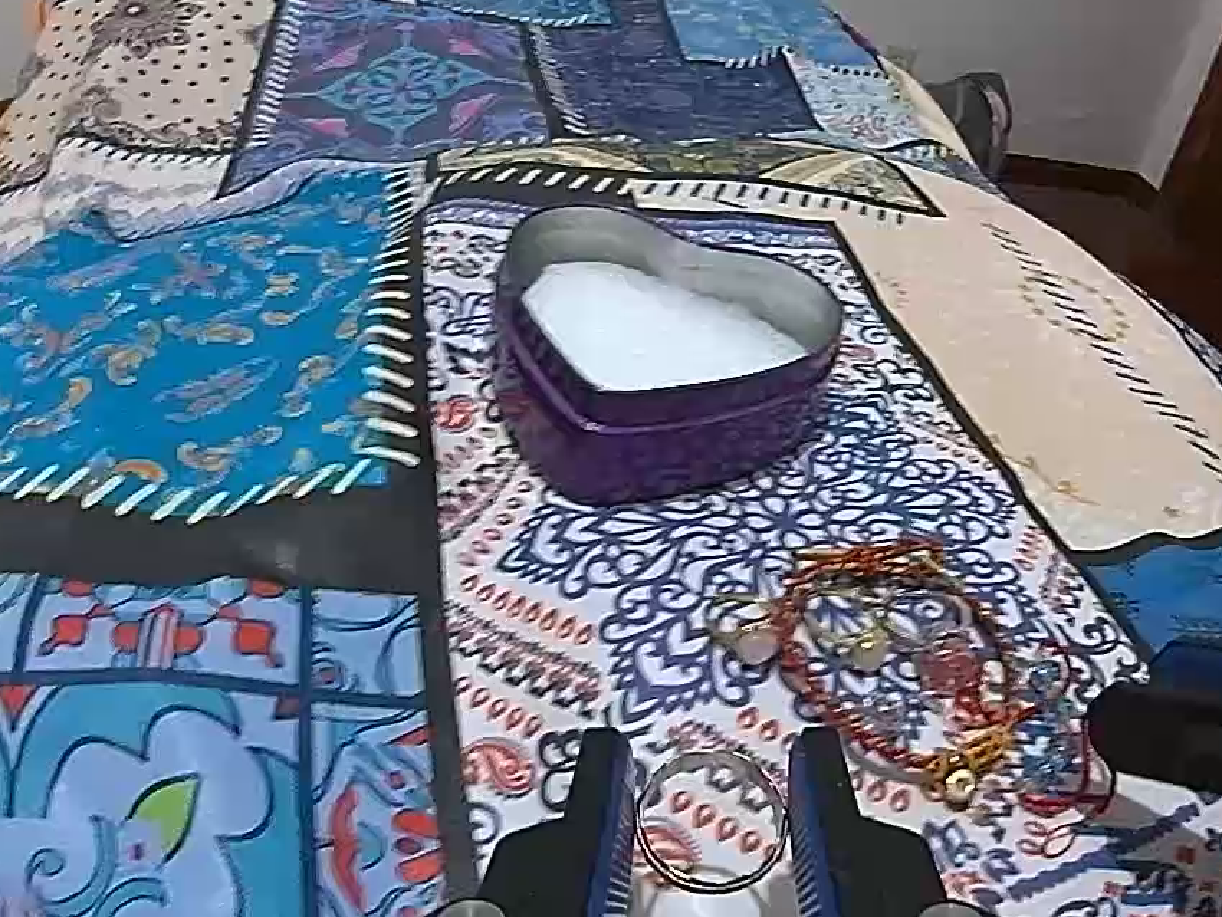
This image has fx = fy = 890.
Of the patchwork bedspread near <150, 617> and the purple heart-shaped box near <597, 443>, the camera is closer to the patchwork bedspread.
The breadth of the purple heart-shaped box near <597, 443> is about 9.1 cm.
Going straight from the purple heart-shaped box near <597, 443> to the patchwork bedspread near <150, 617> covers 11.2 cm.
